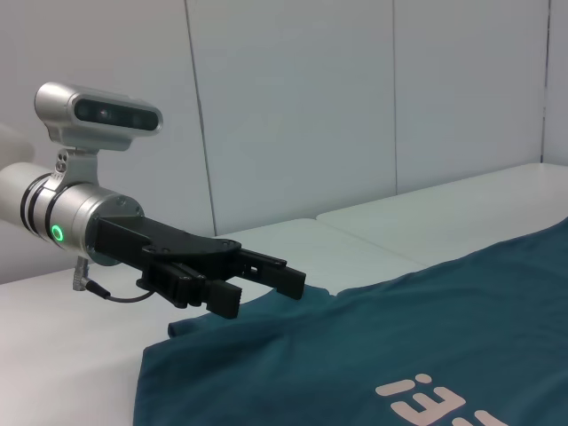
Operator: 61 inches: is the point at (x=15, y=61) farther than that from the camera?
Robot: No
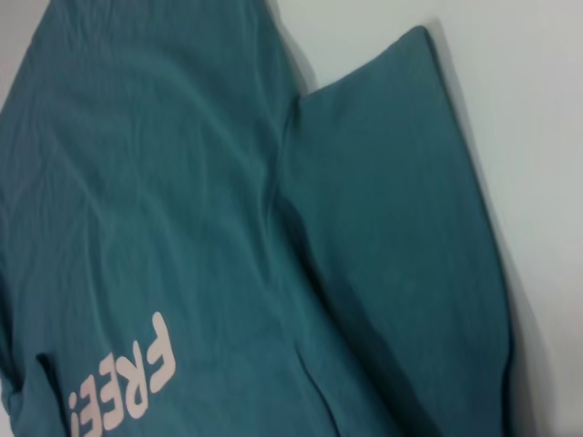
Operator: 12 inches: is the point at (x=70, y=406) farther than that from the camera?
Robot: Yes
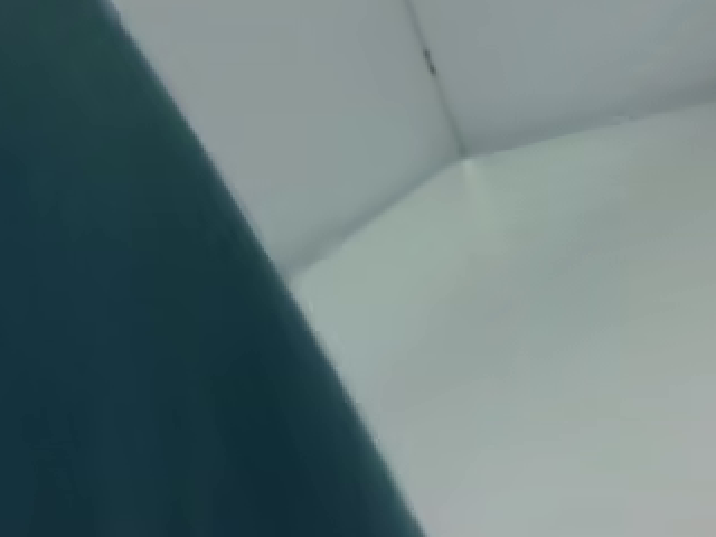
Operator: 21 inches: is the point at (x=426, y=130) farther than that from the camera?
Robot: Yes
